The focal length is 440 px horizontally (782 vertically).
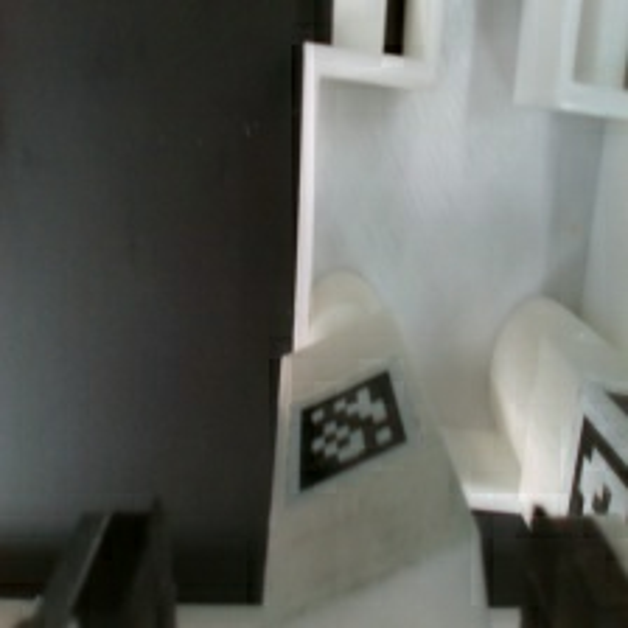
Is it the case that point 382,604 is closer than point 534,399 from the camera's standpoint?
Yes

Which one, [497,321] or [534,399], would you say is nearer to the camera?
[534,399]

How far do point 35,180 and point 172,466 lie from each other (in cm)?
7.0

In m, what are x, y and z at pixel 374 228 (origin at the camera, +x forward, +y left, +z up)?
(0.150, -0.019, 0.015)

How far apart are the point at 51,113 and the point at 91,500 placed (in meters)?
0.077

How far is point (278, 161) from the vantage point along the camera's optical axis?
0.146 metres

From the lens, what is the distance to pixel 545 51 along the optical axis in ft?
0.459

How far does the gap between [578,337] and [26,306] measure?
177mm

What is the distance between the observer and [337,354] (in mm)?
114

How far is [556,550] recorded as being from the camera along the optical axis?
0.073m

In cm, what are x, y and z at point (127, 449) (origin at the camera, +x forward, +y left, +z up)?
(15.9, 6.9, -2.8)

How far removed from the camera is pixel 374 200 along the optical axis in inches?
5.87

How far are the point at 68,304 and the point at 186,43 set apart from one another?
64mm

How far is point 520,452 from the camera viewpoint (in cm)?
13.9

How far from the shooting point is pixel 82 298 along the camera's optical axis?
0.495 feet

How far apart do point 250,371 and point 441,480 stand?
0.312 ft

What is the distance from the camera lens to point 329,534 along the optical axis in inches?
2.84

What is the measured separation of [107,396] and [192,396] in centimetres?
2.9

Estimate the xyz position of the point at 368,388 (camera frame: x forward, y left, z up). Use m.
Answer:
(0.098, -0.011, -0.010)

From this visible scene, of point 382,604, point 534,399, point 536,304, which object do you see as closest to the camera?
point 382,604

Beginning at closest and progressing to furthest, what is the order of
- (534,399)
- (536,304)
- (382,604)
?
(382,604), (534,399), (536,304)

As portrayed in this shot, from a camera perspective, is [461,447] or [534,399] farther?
[461,447]

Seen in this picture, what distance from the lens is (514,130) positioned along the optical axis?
14.7 cm
